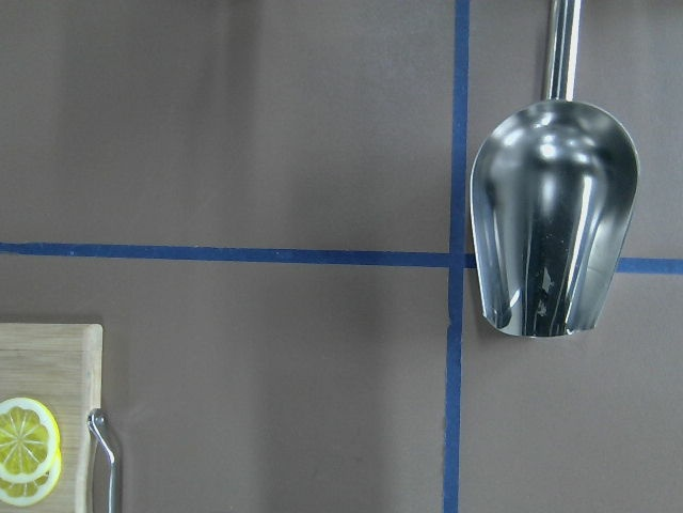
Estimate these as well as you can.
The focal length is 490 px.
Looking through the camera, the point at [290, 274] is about 0.358 m away.
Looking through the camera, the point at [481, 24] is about 0.351 m away.
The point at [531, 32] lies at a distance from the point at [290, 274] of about 0.241 m.
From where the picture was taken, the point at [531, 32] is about 0.346 m away.
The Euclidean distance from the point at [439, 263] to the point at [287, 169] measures 0.129 m.
